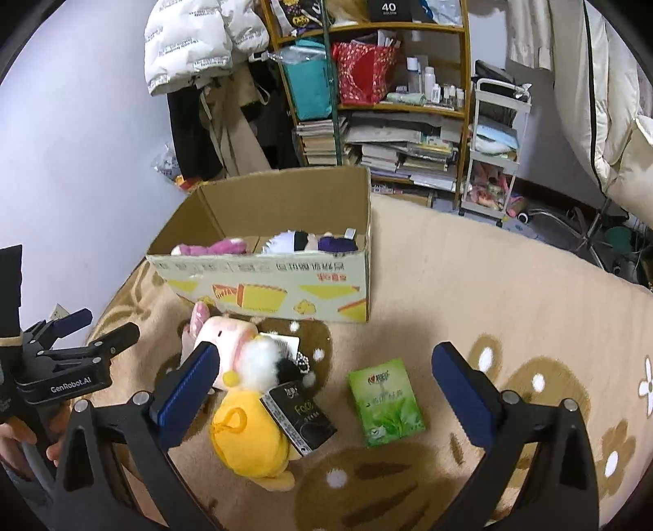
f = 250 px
- camera-to-spot at pixel column 531, row 264 distance (millimetres): 278
- depth reading for the open cardboard box near column 285, row 286 (millimetres): 229
- deeper of the white fluffy toy near column 258, row 363 and the yellow plush near column 249, row 437: white fluffy toy
- lens-to-white trolley near column 495, row 150 distance (millimetres): 646
- the bookshelf near column 388, row 110 depth estimate (millimetres): 788
- nearer to lens (the spot at pixel column 396, row 273 / the black packet near column 300, row 416): black packet near column 300, row 416
